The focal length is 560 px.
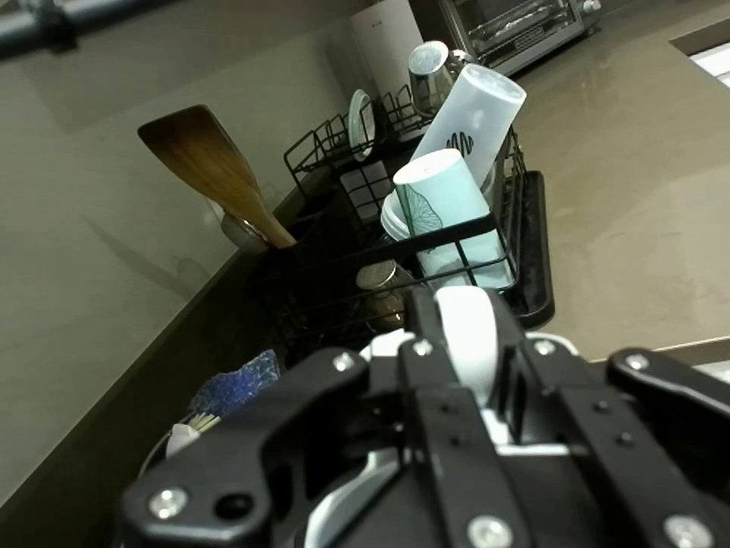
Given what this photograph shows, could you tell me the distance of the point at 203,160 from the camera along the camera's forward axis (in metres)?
0.488

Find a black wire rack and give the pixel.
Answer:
(535, 250)

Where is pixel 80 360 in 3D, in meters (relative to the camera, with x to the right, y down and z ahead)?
(-0.256, 0.078, 0.498)

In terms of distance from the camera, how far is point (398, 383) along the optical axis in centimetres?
12.1

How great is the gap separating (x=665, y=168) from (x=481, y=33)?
0.959 m

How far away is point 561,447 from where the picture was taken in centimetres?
10.2

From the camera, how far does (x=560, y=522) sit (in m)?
0.081

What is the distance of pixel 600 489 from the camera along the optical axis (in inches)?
3.34

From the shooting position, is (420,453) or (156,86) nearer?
(420,453)

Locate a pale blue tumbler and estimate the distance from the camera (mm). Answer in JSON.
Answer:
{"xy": [451, 195], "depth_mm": 495}

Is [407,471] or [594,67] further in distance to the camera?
[594,67]

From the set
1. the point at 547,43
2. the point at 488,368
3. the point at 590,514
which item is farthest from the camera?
the point at 547,43

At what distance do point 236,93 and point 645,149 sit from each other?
1.861ft

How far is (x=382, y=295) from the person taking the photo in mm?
553

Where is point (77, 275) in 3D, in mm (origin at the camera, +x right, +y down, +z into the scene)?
(-268, 2, 515)

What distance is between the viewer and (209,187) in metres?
0.514

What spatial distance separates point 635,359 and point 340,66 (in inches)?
45.71

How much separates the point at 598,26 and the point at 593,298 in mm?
1346

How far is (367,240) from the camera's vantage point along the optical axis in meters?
0.786
